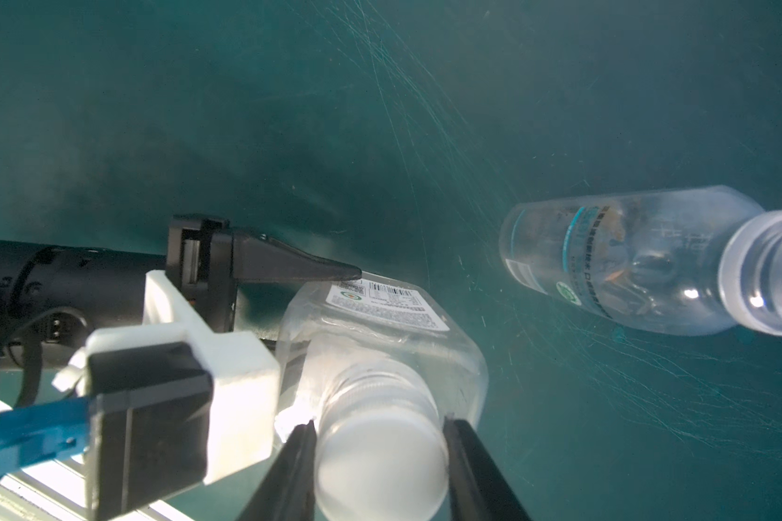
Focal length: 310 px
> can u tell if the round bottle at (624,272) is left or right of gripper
I'd say right.
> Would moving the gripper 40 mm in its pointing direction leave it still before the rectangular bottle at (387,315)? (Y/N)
Y
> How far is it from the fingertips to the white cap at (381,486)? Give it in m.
Approximately 0.012 m.
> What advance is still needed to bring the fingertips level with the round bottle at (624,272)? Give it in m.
It's 0.067 m.
